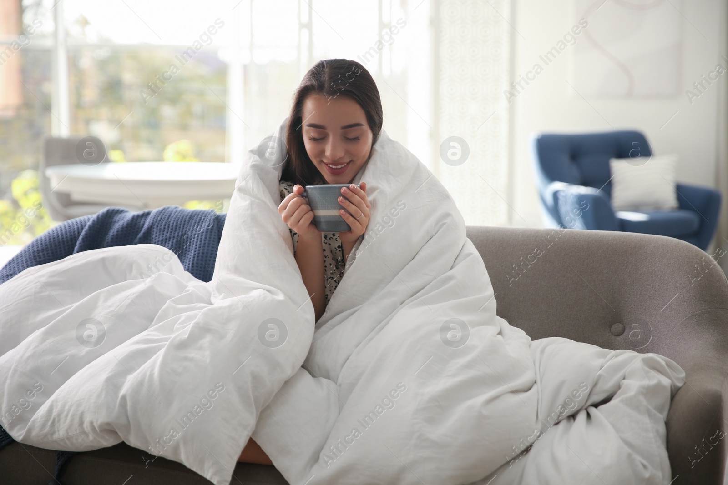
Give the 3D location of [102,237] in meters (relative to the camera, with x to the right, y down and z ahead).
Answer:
(-0.73, -0.01, 1.59)

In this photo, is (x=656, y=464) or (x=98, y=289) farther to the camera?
(x=98, y=289)

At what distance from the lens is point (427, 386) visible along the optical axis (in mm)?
1002

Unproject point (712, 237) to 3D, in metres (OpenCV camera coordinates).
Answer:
(2.13, -0.03, 3.51)

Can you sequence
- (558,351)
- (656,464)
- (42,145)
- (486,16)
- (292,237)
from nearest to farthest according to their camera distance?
(656,464) < (558,351) < (292,237) < (42,145) < (486,16)

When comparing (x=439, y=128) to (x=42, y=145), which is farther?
(x=439, y=128)

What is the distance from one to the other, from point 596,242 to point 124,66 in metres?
4.70

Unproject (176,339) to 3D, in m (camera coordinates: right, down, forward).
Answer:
(-0.34, 0.17, 1.03)

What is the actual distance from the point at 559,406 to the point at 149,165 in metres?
2.80

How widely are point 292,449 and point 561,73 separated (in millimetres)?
4367

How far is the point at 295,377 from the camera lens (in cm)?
110

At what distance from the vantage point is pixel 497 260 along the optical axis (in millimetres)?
1442

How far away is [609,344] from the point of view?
1.30 m

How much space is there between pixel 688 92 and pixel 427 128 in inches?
80.5

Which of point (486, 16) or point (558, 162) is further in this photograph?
point (486, 16)

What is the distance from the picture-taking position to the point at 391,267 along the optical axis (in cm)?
124

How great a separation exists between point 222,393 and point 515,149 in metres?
4.23

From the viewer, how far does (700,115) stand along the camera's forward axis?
450 cm

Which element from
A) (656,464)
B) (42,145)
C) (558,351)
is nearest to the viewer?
(656,464)

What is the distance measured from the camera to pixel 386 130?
4.69 m

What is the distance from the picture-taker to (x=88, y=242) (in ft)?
5.09

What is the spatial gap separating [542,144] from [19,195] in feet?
14.2

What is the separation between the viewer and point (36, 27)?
15.9 ft
